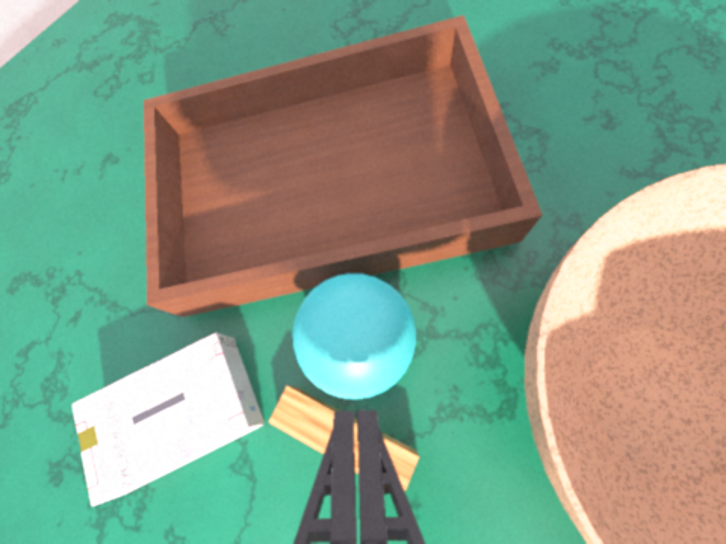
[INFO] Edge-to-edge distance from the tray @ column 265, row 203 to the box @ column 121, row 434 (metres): 0.019
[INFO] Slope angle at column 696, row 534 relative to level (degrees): 44
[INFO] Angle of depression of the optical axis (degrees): 72
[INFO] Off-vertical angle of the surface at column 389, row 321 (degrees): 51
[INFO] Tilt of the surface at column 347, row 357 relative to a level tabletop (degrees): 26
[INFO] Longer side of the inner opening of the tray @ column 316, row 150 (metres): 0.183
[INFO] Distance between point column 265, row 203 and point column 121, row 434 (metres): 0.141
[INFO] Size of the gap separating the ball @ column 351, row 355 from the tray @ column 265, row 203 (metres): 0.007
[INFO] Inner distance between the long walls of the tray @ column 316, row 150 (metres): 0.117
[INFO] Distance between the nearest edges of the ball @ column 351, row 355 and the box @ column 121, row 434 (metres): 0.035
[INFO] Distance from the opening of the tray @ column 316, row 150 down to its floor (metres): 0.027
